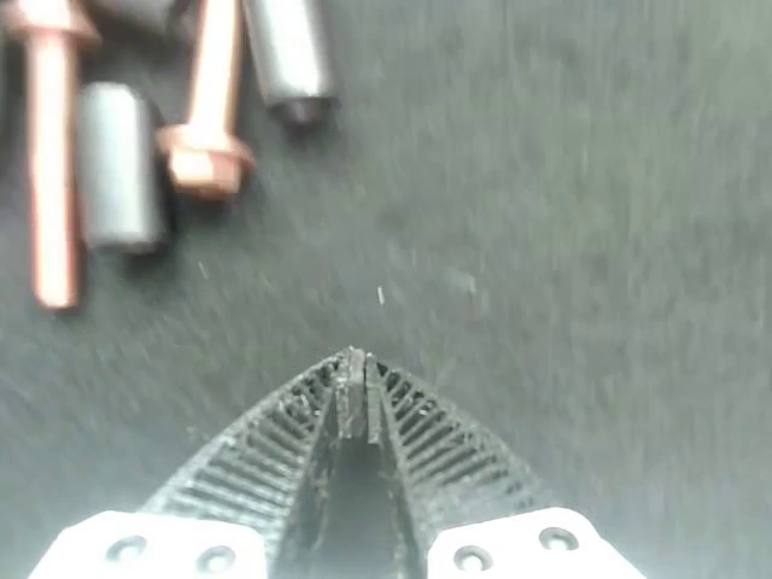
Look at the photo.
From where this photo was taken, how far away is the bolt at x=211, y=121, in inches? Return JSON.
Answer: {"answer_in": 5.3}
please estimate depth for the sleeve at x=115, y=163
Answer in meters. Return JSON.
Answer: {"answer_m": 0.132}
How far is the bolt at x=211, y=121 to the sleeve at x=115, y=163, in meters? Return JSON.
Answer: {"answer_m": 0.025}
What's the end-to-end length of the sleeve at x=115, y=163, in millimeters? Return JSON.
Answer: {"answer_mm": 41}
